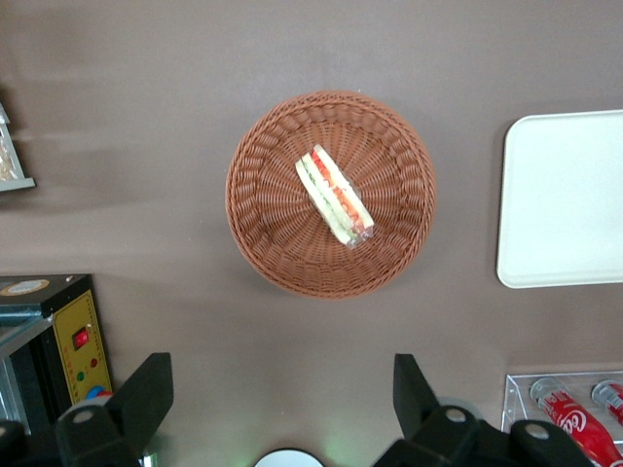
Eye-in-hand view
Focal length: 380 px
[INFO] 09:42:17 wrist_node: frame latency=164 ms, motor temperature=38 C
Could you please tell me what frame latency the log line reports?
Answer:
The reported frame latency is 164 ms.
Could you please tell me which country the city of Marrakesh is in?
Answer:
Morocco
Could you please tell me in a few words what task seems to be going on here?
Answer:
Picking or placing a wrapped sandwich
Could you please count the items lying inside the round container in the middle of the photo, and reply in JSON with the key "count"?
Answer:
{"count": 1}
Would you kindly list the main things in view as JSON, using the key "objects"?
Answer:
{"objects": ["wicker basket", "wrapped sandwich", "white tray", "black and yellow machine", "red bottles", "clear container", "black gripper fingers"]}
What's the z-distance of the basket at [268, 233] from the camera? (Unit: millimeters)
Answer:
581 mm.
